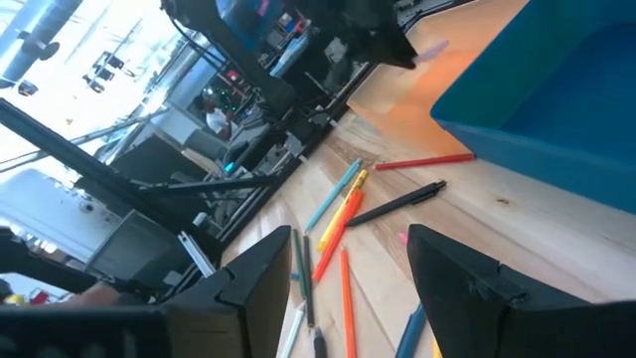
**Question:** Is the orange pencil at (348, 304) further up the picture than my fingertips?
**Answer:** No

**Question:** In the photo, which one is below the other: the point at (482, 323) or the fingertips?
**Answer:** The point at (482, 323)

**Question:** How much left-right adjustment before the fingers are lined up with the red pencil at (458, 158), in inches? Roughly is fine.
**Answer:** 5 inches right

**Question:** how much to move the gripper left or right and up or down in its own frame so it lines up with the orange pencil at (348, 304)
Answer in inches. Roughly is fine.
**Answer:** 1 inch right, then 7 inches down

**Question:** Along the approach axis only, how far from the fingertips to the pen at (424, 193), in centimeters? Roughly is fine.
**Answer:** Approx. 22 centimeters

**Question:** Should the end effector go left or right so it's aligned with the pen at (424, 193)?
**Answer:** Right

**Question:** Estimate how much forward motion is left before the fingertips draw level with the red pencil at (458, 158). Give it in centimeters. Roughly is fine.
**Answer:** Approx. 23 centimeters

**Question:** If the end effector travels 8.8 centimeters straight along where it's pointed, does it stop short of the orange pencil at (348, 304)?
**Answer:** Yes

